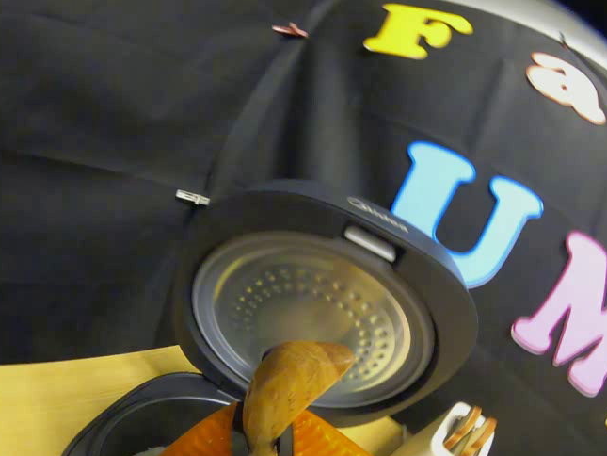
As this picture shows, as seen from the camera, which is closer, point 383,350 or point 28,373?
point 383,350

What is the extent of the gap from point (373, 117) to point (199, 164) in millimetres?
547

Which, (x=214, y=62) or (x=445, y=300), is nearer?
(x=445, y=300)

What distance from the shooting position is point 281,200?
159 mm

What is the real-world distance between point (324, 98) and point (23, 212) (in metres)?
0.923

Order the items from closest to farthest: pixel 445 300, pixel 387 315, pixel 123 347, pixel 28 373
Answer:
pixel 445 300 → pixel 387 315 → pixel 28 373 → pixel 123 347

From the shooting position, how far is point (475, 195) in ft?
1.994

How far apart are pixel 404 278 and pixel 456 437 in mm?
387

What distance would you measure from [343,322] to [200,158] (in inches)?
33.09

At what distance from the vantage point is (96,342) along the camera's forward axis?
2.993 ft

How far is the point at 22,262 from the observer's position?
0.612m

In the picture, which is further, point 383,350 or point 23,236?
point 23,236

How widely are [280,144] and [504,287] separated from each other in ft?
2.308

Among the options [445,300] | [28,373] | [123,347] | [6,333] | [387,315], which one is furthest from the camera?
[123,347]

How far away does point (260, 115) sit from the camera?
810mm

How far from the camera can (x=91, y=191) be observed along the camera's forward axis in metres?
0.802

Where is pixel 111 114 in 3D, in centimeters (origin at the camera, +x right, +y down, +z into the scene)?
(-57.7, -43.9, 75.6)

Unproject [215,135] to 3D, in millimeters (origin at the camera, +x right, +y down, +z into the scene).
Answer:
(-250, -324, 850)

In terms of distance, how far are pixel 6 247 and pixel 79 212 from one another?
0.285 metres

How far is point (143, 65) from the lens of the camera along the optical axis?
2.466 feet

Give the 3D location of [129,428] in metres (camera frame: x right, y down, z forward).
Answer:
(-0.143, 0.189, 0.170)

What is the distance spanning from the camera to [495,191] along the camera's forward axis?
1.917 ft

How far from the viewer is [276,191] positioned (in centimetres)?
15.9
